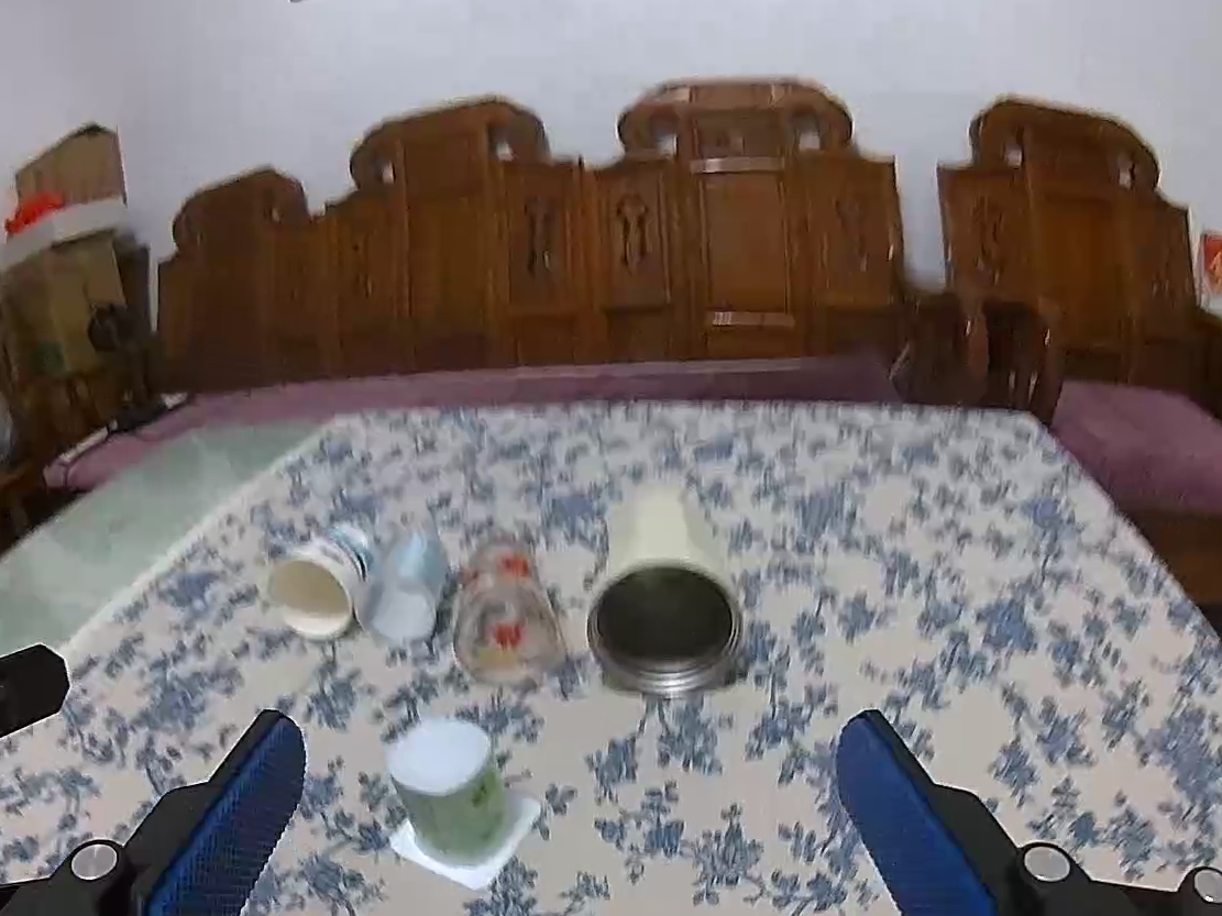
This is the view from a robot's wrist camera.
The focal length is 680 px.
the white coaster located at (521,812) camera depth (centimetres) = 33
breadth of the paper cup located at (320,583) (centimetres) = 6
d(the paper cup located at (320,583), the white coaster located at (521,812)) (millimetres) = 240
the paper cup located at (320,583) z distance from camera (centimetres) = 48
